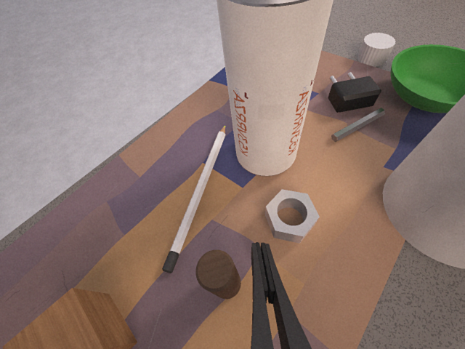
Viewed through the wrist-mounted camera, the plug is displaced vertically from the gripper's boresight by 8.2cm up.
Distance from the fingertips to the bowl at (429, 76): 25.8cm.
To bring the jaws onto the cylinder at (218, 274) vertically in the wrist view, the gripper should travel 0.5cm down.
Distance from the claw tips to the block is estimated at 10.2cm.
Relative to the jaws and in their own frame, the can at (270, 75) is 0.4cm right, 8.6cm up and 1.6cm forward.
